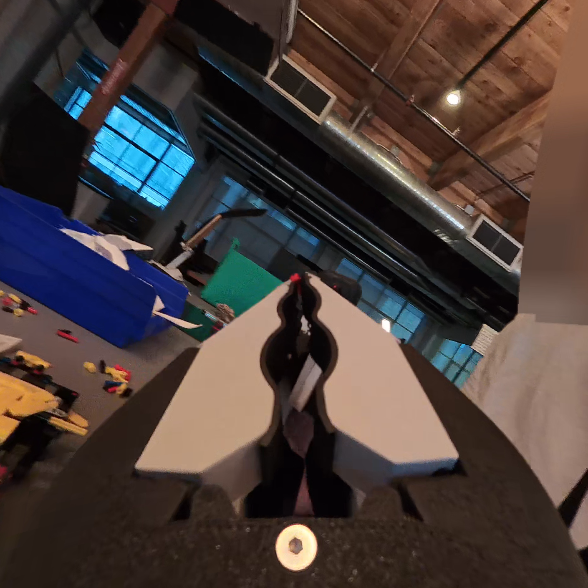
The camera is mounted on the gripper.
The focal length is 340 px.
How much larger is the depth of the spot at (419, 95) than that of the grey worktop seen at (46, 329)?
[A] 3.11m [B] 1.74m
A
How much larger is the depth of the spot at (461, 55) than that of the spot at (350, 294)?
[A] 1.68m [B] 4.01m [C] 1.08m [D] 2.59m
D
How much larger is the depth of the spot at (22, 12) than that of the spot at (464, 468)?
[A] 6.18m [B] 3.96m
B
